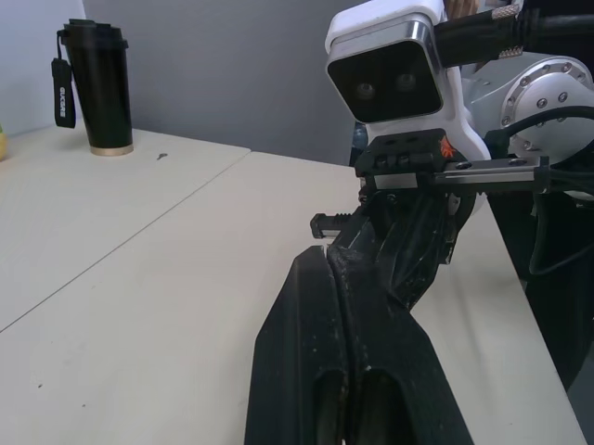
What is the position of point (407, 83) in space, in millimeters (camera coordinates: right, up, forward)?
(43, 56, 142)

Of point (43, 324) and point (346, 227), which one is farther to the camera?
point (43, 324)

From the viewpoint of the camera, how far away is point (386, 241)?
0.12 m

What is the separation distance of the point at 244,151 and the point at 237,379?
0.49 metres

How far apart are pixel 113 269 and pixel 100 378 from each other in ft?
0.41

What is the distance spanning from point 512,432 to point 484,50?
0.22 m

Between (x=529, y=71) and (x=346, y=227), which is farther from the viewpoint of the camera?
(x=529, y=71)

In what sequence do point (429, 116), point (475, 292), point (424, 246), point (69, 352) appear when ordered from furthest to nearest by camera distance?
point (475, 292)
point (69, 352)
point (429, 116)
point (424, 246)

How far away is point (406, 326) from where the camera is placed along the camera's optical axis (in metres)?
0.07

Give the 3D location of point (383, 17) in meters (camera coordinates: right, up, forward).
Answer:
(0.031, 0.075, 0.129)

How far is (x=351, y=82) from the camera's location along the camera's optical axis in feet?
0.48

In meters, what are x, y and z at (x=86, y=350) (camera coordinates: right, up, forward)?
(-0.145, -0.085, 0.255)

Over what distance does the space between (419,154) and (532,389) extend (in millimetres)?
199

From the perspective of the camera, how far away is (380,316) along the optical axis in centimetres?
6.7

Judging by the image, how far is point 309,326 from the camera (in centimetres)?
6.5

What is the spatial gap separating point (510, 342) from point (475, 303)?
0.147ft

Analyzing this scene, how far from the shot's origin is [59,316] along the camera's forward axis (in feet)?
0.93

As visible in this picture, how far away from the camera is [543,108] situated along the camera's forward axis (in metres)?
0.20

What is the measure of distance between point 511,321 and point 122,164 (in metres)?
0.55

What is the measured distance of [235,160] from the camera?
620 millimetres

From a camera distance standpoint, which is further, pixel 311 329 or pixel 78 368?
pixel 78 368

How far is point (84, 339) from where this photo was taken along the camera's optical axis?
0.26 metres

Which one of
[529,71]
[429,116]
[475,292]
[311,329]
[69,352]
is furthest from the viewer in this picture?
[475,292]
